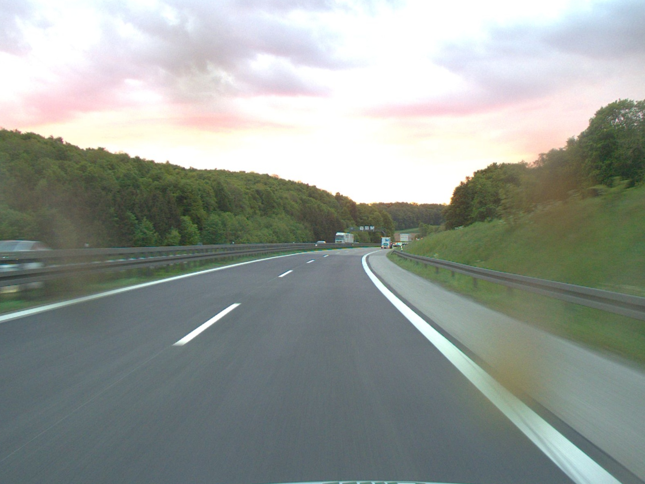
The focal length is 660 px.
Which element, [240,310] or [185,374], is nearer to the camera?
[185,374]

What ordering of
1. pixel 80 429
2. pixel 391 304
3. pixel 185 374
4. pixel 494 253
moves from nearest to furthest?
pixel 80 429, pixel 185 374, pixel 391 304, pixel 494 253

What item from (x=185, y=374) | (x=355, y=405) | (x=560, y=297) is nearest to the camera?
(x=355, y=405)

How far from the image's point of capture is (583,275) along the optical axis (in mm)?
18488

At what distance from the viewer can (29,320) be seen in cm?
1219

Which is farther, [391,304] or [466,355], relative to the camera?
[391,304]

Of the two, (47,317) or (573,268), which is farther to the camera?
(573,268)

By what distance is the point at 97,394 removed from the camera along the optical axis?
256 inches

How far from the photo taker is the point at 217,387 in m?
6.88

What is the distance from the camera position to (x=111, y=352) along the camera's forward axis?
8957 mm

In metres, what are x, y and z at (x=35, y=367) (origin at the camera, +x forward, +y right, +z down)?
(8.01, -3.45, 1.43)

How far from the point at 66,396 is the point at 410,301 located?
11.5 m

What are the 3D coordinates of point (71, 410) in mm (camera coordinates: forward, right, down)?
(5934, -2239, 1434)

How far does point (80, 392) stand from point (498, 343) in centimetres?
615

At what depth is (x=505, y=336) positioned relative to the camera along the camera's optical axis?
10.7 meters

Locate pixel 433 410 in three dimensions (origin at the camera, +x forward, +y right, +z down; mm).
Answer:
(6075, 1026, 1484)

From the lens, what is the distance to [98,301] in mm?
15850

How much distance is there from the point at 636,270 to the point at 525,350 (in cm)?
825

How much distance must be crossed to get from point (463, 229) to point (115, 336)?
153ft

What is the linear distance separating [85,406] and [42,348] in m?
3.72

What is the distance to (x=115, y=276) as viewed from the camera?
23034mm

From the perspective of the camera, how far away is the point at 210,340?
32.8 ft

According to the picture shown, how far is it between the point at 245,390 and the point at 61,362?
284cm
